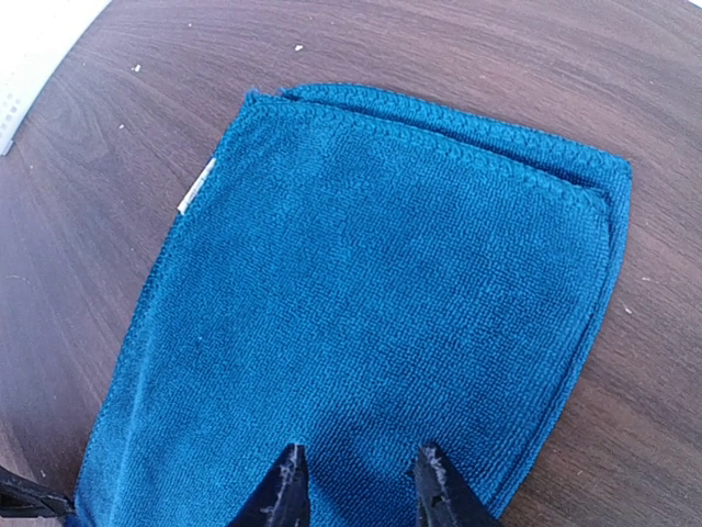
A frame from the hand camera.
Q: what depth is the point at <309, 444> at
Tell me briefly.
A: Looks like 9.8 cm.
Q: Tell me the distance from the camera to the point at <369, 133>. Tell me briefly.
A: 12.0 cm or so.
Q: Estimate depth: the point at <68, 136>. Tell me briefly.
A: 21.5 cm or so.
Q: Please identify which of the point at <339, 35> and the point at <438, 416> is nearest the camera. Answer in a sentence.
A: The point at <438, 416> is closer to the camera.
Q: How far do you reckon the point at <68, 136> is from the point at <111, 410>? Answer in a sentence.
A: The distance is about 21.8 cm.
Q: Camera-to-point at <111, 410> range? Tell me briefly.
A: Roughly 12.3 cm.
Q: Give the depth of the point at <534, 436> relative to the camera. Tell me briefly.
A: Approximately 8.4 cm.
